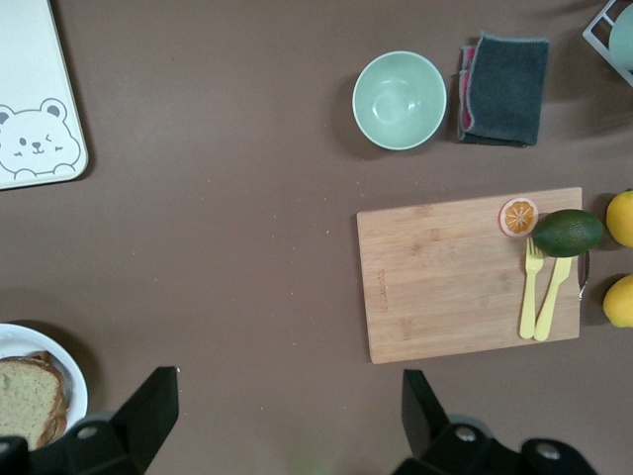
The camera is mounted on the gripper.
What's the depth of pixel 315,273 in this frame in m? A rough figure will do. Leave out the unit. 0.58
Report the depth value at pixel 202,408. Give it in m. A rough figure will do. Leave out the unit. 0.62
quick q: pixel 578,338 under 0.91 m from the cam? yes
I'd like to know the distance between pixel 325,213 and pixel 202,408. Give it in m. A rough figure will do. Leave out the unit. 0.37
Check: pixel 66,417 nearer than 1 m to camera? yes
